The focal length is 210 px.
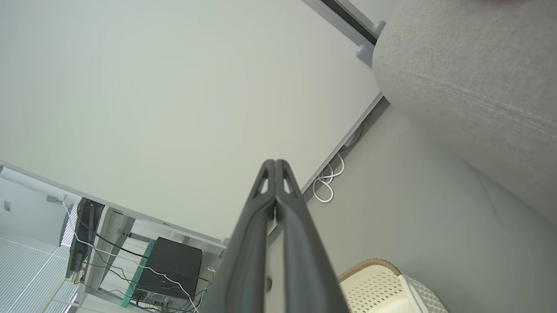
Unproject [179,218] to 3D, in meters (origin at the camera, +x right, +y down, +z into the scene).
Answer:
(-0.420, 0.278, 0.924)

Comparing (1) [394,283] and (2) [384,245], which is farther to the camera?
(2) [384,245]

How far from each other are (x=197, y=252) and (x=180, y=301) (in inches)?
21.19

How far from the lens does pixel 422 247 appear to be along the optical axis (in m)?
0.481

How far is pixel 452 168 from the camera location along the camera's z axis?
0.500m

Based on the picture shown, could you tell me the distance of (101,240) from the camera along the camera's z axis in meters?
1.085

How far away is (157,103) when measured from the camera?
26.56 inches

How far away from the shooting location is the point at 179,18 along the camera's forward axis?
1.869ft

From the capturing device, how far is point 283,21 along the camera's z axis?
0.600 m

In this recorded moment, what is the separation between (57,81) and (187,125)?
1.288 ft

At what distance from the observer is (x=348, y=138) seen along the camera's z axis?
0.807 m

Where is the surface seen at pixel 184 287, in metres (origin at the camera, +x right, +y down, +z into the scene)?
(-0.797, 1.155, 1.825)

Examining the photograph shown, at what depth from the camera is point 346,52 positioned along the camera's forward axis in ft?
2.160

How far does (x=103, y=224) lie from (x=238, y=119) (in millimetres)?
926

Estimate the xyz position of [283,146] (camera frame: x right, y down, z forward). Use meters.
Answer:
(0.029, -0.034, 0.800)

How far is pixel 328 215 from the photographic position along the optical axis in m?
0.806

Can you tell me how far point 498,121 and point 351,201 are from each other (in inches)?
23.61

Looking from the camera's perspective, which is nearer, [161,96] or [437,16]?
[437,16]

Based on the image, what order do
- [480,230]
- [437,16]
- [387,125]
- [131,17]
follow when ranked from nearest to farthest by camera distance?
[437,16] < [480,230] < [131,17] < [387,125]

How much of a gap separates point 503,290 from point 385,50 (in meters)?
0.459

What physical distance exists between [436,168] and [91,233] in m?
1.508

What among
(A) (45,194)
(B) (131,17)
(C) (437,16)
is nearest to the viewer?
(C) (437,16)

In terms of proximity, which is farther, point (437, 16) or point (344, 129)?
point (344, 129)
